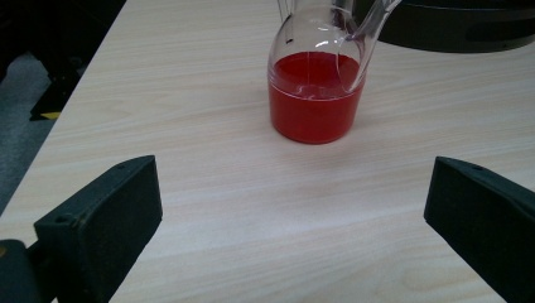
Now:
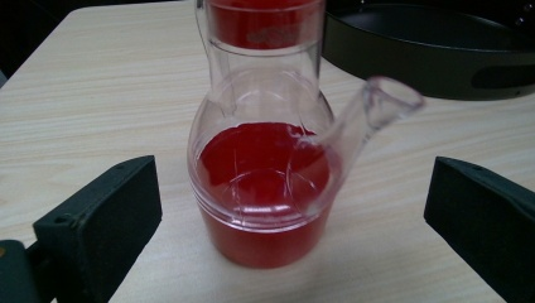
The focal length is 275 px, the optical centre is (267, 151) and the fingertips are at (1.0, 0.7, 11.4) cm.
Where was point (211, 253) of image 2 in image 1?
[276, 137]
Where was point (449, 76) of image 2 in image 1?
[447, 31]
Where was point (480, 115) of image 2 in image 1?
[472, 62]
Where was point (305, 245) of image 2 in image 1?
[342, 125]
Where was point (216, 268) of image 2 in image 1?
[280, 144]
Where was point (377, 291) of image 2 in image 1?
[390, 155]
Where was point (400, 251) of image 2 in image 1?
[406, 137]
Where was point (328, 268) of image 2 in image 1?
[356, 145]
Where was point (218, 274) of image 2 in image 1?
[281, 147]
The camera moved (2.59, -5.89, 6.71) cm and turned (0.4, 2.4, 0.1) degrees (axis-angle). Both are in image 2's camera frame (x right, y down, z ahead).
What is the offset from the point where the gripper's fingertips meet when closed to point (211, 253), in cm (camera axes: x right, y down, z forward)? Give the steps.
Match in image 1: (276, 137)
Lens distortion: small
Corrected for the turn = (276, 137) rotated by (-0.4, -2.4, -0.1) degrees = (264, 139)
Parallax in y = 139 - 253 = -114 px
Pixels from centre = 139 - 151 = -12 px
Depth = (focal length · move down - pixels from centre · move ahead) / parallax = (275 · (-5.89) - (-12) · 6.71) / (-114) = (-1619.75 - (-80.52)) / (-114) = -1539.23 / (-114) = 13.5 cm
Right of the camera = (x - centre x) · depth / focal length = (211 - 267) · 13.5 / 275 = -2.7 cm
Down from the camera = (y - centre y) · depth / focal length = (253 - 151) · 13.5 / 275 = 5.0 cm
Offset = (right, down, depth) - fingertips = (-2.7, 5.0, 13.5) - (1.0, 0.7, 11.4) = (-3.7, 4.3, 2.1) cm
If I closed now, would that point be between the fingertips? no
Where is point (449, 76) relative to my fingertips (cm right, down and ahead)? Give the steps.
Match in image 1: (447, 31)
Lens distortion: small
Corrected for the turn = (447, 31) rotated by (-0.4, -2.4, -0.1) degrees = (430, 36)
Parallax in y = 36 - 76 = -40 px
Pixels from centre = 36 - 151 = -115 px
Depth = (focal length · move down - pixels from centre · move ahead) / parallax = (275 · (-5.89) - (-115) · 6.71) / (-40) = (-1619.75 - (-771.65)) / (-40) = -848.1 / (-40) = 21.2 cm
Right of the camera ≈ 14.2 cm
Down from the camera ≈ -5.9 cm
Offset = (right, down, depth) - fingertips = (14.2, -5.9, 21.2) - (1.0, 0.7, 11.4) = (13.2, -6.6, 9.8) cm
If I closed now, would that point be between the fingertips? no
